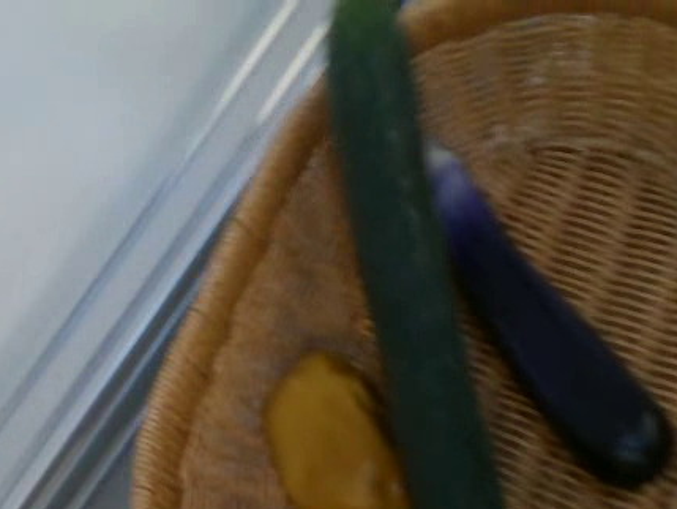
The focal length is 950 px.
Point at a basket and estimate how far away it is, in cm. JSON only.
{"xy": [665, 150], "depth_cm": 46.3}
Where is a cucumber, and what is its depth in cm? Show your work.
Location: (441, 435)
Endpoints: (382, 356), (461, 339)
Span in the image = √((461 − 382)² + (356 − 339)²) = 81 px
Real span ≈ 3.2 cm
Distance = focal length × real span / span in the image = 950 × 3.2 / 81 = 37.5 cm
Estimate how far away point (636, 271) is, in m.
0.449
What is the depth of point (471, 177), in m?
0.462
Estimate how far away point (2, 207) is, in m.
0.533
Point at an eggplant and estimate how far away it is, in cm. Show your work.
Location: (608, 419)
Endpoints: (499, 344), (561, 294)
Span in the image = √((561 − 499)² + (344 − 294)²) = 80 px
Real span ≈ 3.5 cm
Distance = focal length × real span / span in the image = 950 × 3.5 / 80 = 41.6 cm
